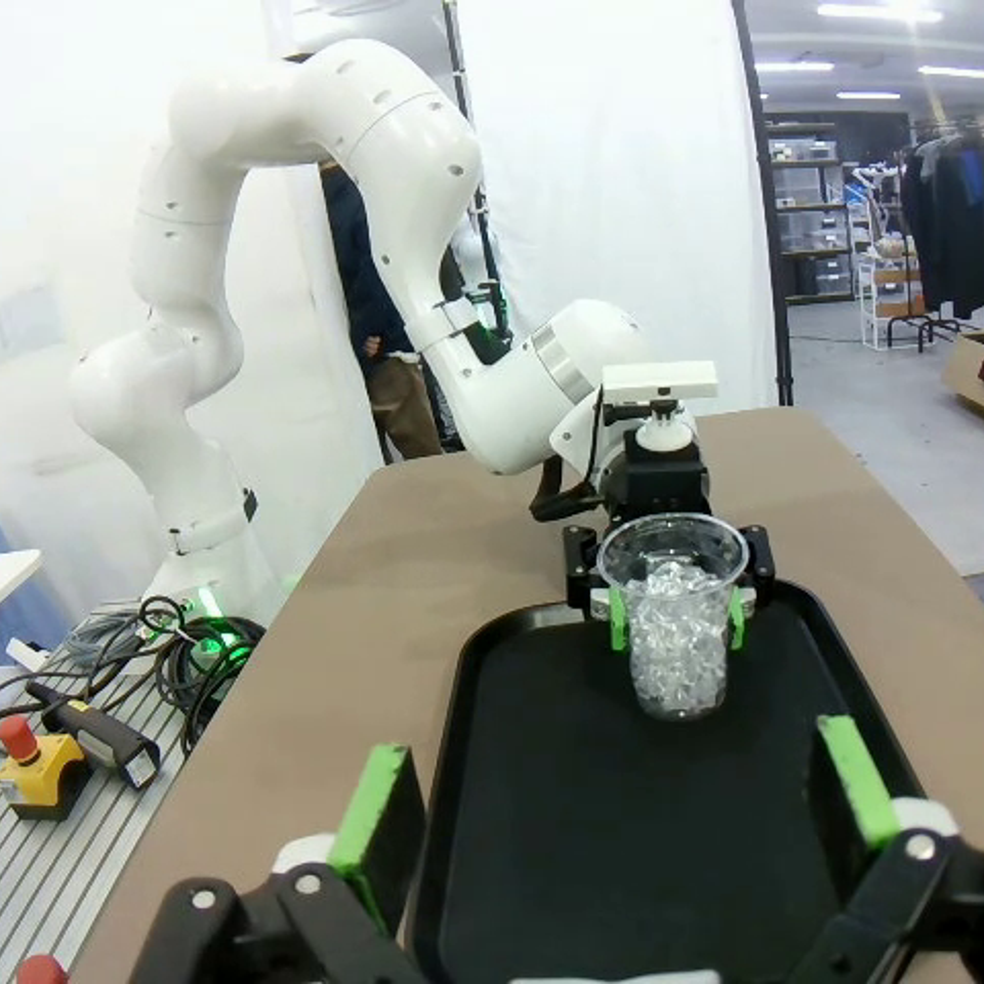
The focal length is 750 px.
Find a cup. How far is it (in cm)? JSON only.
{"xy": [671, 564], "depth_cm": 41.8}
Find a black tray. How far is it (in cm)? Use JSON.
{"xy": [607, 841], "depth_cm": 35.1}
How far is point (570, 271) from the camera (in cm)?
232.0
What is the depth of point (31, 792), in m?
0.578
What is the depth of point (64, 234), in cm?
169.1
